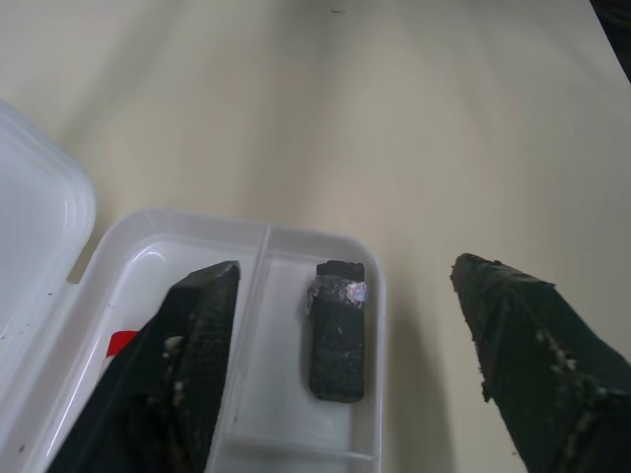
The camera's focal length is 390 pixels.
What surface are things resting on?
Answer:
They are resting on a plain, cream-coloured surface.
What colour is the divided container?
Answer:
White
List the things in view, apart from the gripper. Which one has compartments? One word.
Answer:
Container
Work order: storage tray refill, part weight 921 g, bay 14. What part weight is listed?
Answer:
921 g
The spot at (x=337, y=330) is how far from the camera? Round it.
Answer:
5 inches.
